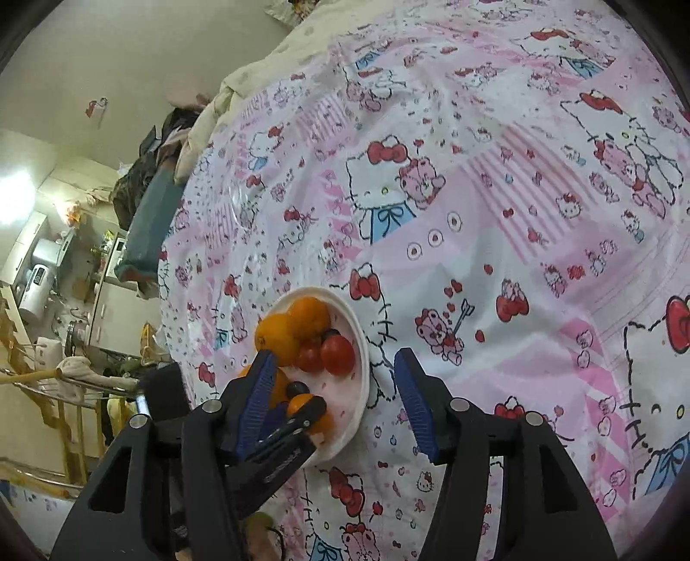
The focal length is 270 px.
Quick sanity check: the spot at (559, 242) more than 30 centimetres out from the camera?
nope
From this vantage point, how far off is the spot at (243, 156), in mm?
around 506 millimetres
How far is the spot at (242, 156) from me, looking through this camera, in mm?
around 510 millimetres
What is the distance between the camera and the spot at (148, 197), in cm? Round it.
around 63 centimetres
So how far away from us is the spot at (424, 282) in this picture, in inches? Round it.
around 8 inches
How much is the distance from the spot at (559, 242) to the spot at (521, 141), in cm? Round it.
around 9 centimetres
